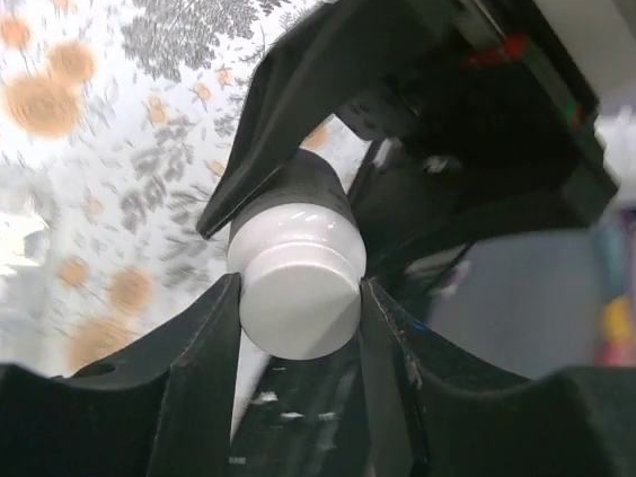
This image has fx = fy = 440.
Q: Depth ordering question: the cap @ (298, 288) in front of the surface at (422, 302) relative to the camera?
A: yes
